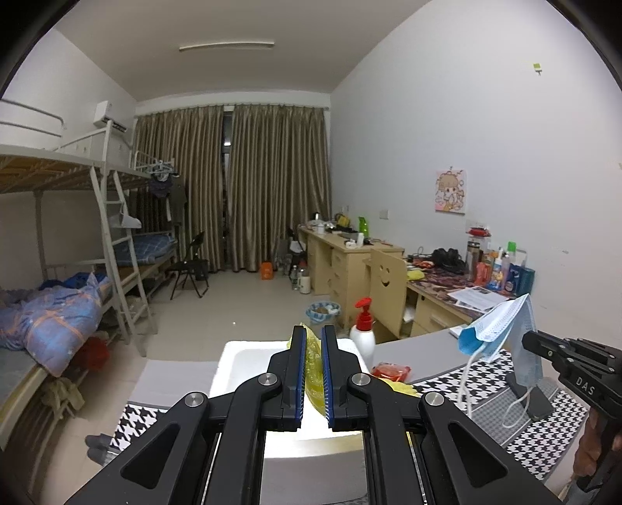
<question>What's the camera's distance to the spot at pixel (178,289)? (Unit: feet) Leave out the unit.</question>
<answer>9.3</answer>
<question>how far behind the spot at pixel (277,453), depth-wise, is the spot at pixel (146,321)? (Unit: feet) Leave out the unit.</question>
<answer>5.9</answer>
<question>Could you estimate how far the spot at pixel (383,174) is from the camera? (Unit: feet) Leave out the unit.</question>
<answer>7.4</answer>
